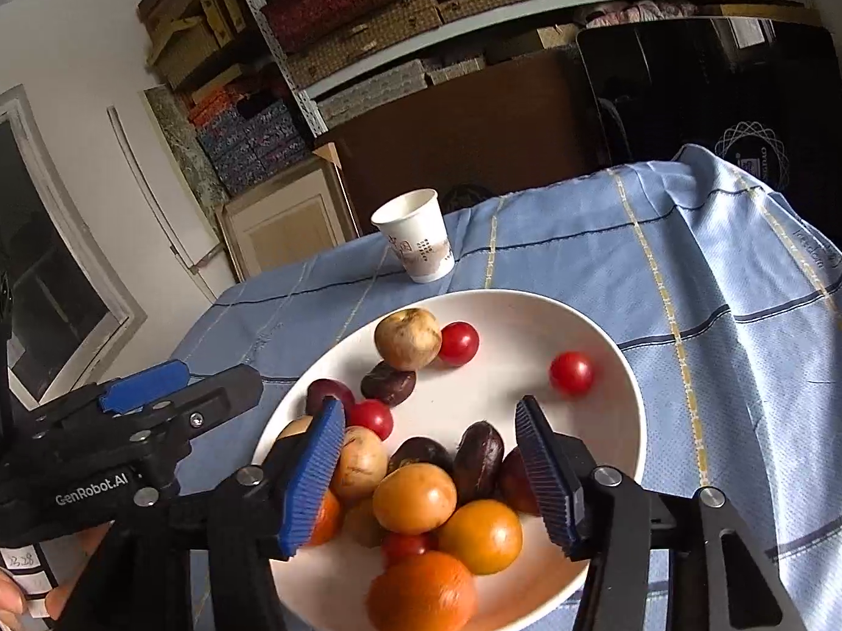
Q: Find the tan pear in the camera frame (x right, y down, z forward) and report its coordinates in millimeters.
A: (-16, 20, 253)
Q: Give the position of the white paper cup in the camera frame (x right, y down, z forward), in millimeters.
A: (-14, -73, 368)
